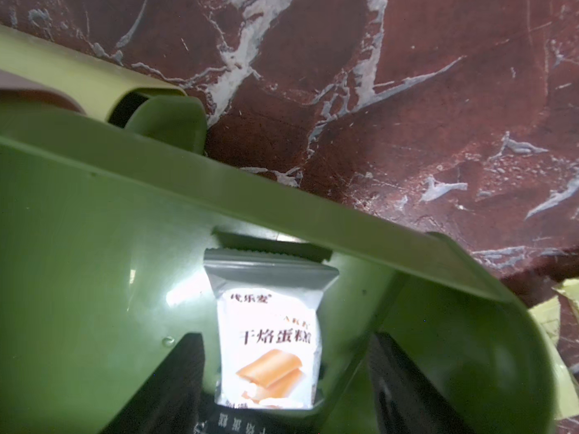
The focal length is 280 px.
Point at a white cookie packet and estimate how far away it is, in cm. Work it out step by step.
Location: (268, 289)
Endpoints: (258, 408), (272, 254)
Span in the image = √((272 − 258)² + (408 − 254)²) = 155 px
Physical span ≈ 7.2 cm
Distance from the camera = focal length × physical span ÷ span in the image = 280 × 7.2 ÷ 155 = 13.0 cm
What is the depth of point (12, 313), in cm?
13.0
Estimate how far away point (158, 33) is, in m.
0.170
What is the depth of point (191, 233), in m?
0.117
